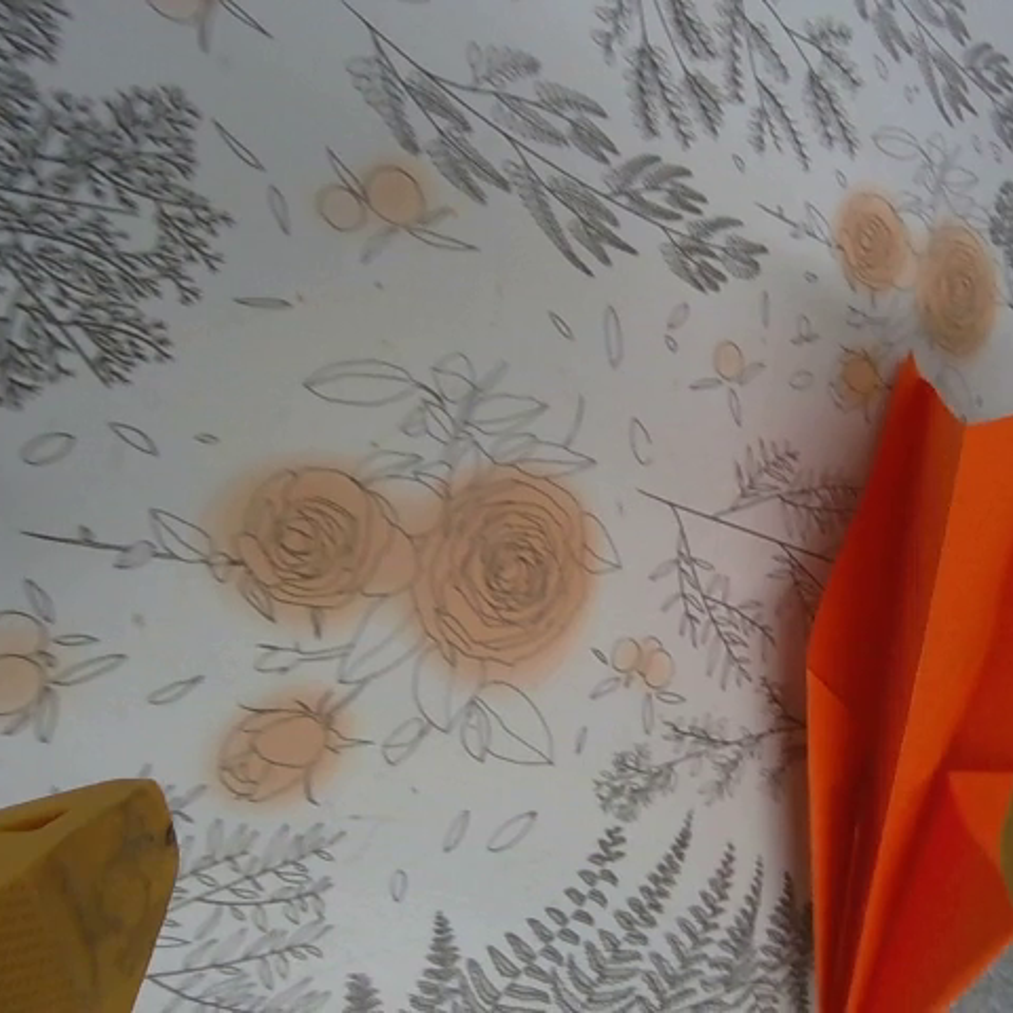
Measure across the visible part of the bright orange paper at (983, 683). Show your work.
Real span ≈ 13.0 cm
Endpoints: (983, 425), (983, 967)
Span in the image = 967 - 425 = 542 px
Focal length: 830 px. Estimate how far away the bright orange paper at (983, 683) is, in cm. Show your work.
Depth = focal length · real span / span in the image = 830 · 13.0 / 542 = 19.9 cm
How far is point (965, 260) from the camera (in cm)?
25.6
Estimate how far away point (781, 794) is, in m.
0.226
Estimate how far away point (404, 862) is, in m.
0.168
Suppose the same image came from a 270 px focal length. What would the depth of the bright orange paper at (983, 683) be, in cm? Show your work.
Depth = focal length · real span / span in the image = 270 · 13.0 / 542 = 6.5 cm
